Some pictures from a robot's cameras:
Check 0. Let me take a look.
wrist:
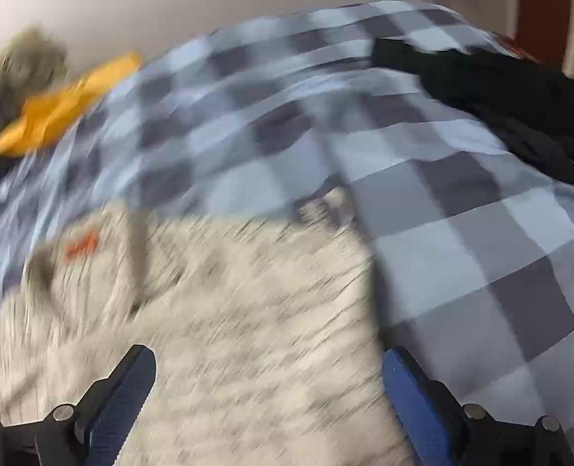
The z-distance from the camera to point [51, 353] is 8.6 in.
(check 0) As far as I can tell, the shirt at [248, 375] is 7.4 in from the camera.
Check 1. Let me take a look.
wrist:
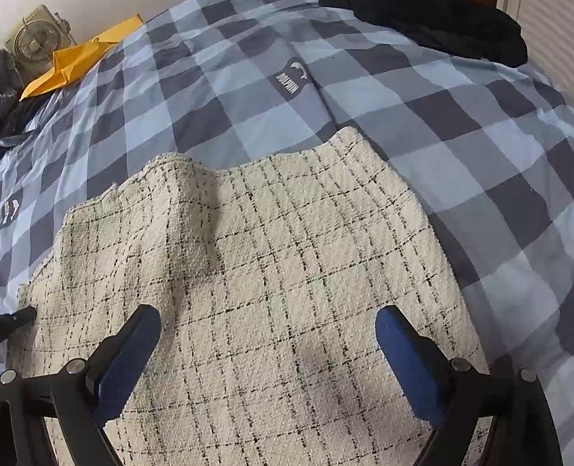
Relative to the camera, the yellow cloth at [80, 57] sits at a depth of 17.2 in.
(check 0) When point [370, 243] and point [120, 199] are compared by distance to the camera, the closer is point [370, 243].
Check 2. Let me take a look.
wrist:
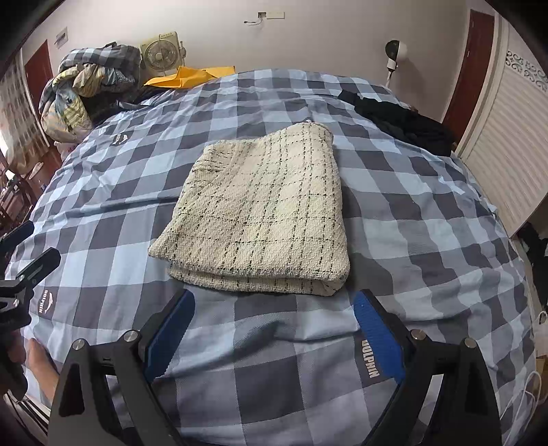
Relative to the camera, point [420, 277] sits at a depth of 11.1 in.
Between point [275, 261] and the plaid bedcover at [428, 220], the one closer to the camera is point [275, 261].
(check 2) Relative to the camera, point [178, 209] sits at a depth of 11.1 in.
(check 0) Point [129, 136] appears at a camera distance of 16.2 in.
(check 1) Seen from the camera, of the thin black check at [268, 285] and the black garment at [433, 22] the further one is the black garment.
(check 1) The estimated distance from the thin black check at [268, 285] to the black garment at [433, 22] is 19.6 in.
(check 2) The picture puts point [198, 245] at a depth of 10.2 in.
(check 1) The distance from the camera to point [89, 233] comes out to 9.7 in.
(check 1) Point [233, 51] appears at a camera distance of 14.7 in.
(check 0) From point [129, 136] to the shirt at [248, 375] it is 15.6 in.
